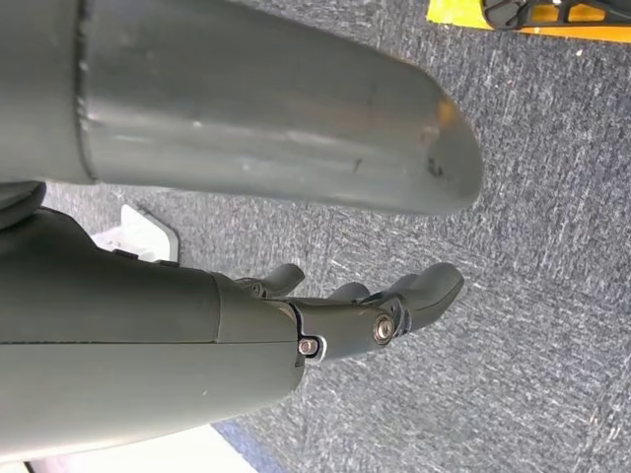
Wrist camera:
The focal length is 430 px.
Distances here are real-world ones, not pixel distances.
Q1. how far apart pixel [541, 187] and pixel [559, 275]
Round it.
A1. 13 centimeters

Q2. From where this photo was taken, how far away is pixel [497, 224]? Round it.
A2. 63 centimeters

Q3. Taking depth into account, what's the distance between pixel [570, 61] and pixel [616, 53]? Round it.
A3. 5 centimeters

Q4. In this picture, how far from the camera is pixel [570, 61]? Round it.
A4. 53 centimeters

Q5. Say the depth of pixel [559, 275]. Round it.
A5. 59 centimeters

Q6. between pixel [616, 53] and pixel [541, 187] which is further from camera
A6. Pixel [541, 187]

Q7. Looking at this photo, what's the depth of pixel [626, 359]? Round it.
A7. 55 centimeters

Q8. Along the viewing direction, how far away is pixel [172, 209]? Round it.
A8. 126 centimeters

